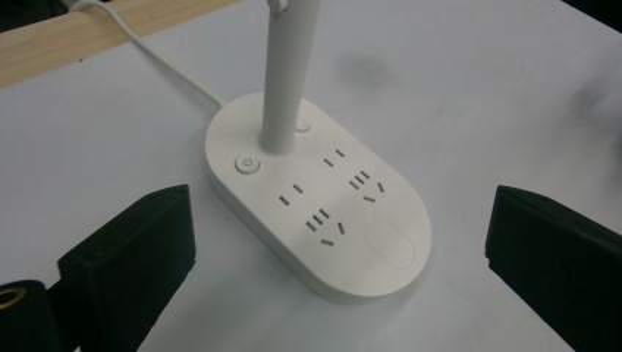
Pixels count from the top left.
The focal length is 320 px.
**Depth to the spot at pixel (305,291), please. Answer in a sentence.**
The z-distance from the camera to the spot at pixel (305,291) is 21.0 cm.

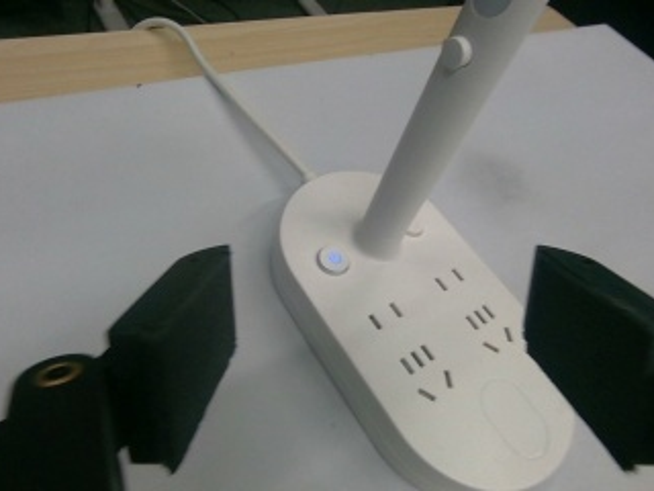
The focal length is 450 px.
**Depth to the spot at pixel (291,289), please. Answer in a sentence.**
The z-distance from the camera to the spot at pixel (291,289) is 21.5 cm.

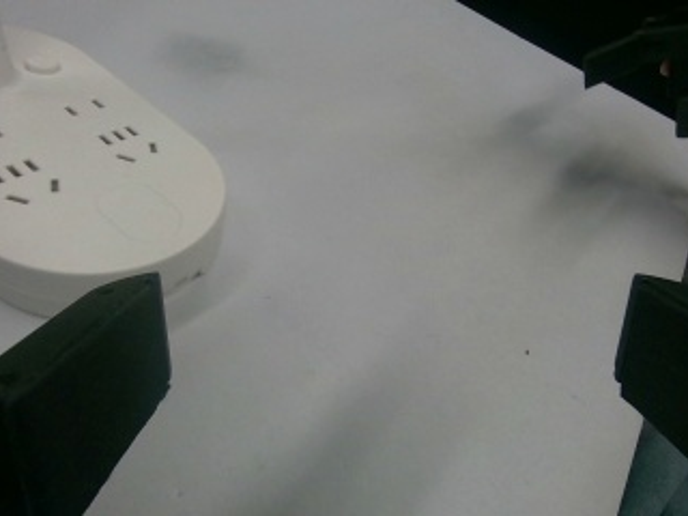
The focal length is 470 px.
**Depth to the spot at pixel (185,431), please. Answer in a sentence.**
The z-distance from the camera to the spot at pixel (185,431) is 16.3 cm.

